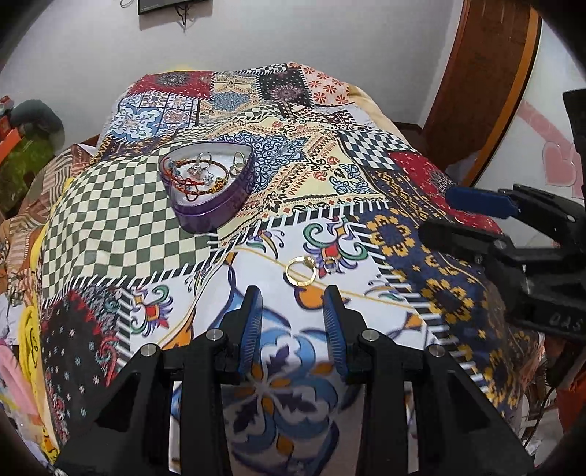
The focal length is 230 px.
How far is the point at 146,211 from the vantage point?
195 millimetres

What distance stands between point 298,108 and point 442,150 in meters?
1.74

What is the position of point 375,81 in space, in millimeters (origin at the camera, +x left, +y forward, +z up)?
(-632, 1359, 1201)

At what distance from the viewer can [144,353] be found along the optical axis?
6.0 cm

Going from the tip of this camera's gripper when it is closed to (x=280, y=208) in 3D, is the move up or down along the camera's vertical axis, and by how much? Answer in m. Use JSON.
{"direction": "up", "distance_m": 0.057}

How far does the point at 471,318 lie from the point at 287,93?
67.1cm

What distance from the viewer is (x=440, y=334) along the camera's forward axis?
10.3 cm

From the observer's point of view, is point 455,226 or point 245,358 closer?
point 245,358

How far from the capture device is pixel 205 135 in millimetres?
305

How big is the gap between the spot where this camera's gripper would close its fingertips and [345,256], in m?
0.05

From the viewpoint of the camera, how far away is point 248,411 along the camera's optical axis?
0.257 ft

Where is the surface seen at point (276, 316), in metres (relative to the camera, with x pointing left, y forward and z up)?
(0.010, 0.119, -0.045)

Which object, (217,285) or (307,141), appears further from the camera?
(307,141)

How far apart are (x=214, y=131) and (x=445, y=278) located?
0.34 m

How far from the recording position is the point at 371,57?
1.17m

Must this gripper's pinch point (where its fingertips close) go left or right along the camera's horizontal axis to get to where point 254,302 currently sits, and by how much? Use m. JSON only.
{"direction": "left", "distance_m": 0.019}

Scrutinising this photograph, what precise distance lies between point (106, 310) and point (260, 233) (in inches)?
5.45

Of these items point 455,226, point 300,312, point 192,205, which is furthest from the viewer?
point 192,205

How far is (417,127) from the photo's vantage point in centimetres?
182.0

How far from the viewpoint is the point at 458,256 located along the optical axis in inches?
3.69

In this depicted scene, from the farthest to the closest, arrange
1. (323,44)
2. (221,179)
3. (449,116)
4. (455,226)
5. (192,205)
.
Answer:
(449,116), (323,44), (221,179), (192,205), (455,226)

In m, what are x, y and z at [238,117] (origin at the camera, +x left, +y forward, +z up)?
(0.088, 0.321, 0.191)

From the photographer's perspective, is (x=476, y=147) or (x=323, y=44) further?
(x=476, y=147)

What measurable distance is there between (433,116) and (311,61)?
122.8 centimetres

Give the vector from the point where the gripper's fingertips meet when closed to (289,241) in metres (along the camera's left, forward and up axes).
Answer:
(0.002, 0.026, 0.031)

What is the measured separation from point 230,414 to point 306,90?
709mm

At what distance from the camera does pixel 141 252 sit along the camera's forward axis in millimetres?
168
